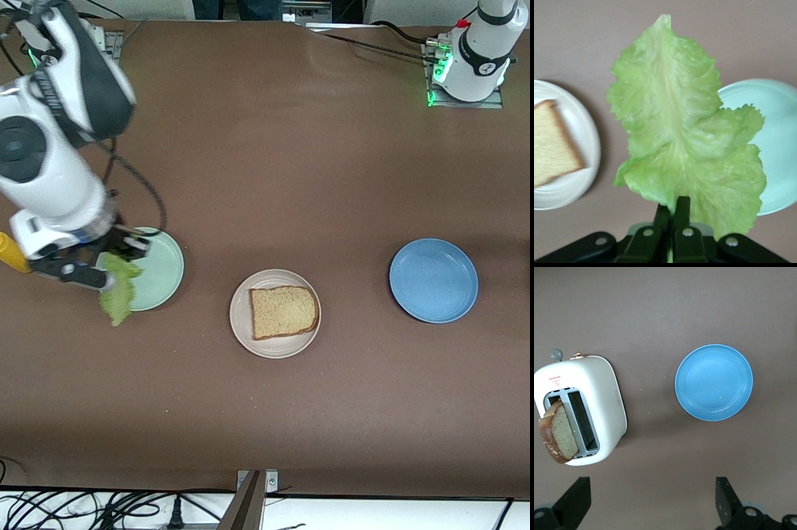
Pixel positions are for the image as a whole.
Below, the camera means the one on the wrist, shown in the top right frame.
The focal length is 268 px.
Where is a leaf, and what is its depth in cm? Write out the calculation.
Position in the image: (678, 141)
Opposite edges: (611, 69), (757, 215)
Size in pixels = √((757 − 611)² + (215 − 69)²) = 206 px
Real size ≈ 12.3 cm
Distance = focal length × real size / size in pixels = 268 × 12.3 / 206 = 16.0 cm
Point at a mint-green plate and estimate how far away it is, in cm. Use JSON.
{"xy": [789, 149], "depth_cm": 39.5}
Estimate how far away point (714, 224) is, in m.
0.16
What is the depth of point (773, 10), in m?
0.37
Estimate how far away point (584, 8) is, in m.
0.38
